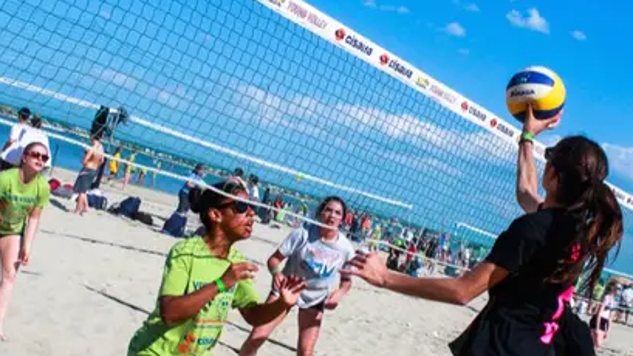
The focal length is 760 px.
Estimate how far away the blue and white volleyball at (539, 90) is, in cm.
352.7
